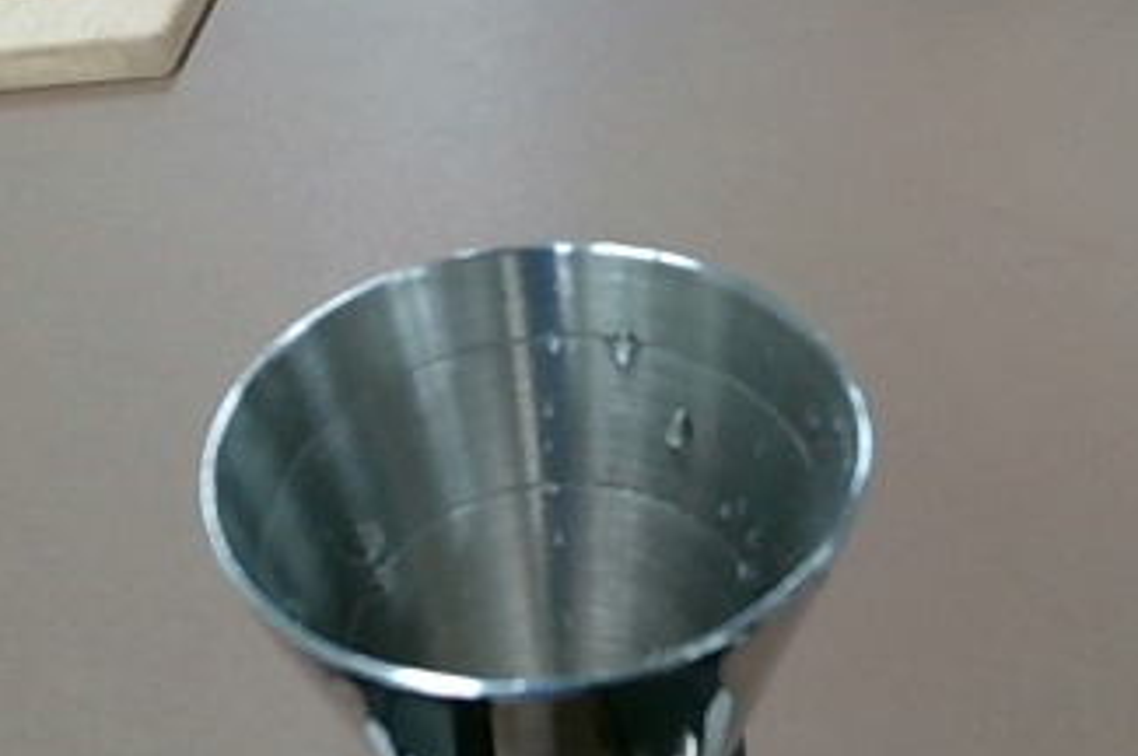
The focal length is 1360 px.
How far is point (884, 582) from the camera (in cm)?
27.4
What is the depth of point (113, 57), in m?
0.486
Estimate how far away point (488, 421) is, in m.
0.127
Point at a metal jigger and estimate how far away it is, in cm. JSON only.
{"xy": [537, 491], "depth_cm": 13.0}
